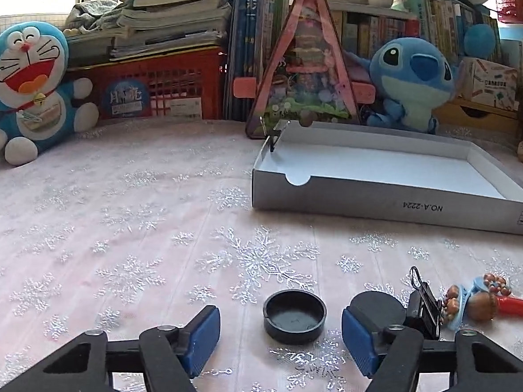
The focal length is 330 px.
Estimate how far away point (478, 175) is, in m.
0.409
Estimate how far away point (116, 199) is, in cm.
29.9
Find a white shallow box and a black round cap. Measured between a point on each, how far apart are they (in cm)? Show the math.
White shallow box: pixel (422, 188), depth: about 26.2 cm
Black round cap: pixel (293, 314), depth: about 18.0 cm
Offset across the image: about 13.9 cm
Depth offset = 26.2 - 18.0 = 8.2 cm
Total distance = sqrt(offset across the image^2 + depth offset^2) = sqrt(13.9^2 + 8.2^2) = 16.1 cm
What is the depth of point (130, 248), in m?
0.231
